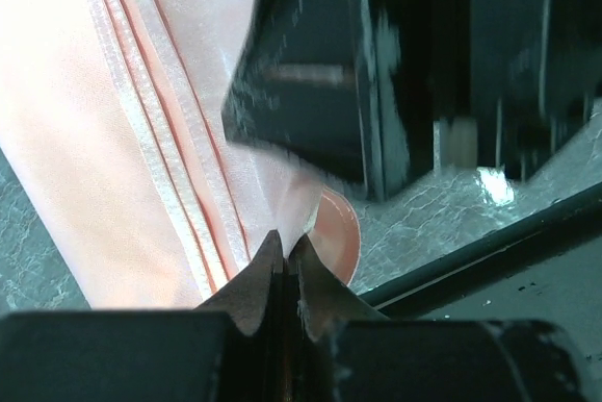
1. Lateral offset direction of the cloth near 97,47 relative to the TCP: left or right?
Hmm, left.
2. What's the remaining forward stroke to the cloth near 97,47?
Close to 6.8 centimetres.
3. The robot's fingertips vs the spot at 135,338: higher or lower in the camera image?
In the camera image, the robot's fingertips appear higher than the spot at 135,338.
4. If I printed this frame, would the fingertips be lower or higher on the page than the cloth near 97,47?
In the frame, the fingertips appear lower than the cloth near 97,47.
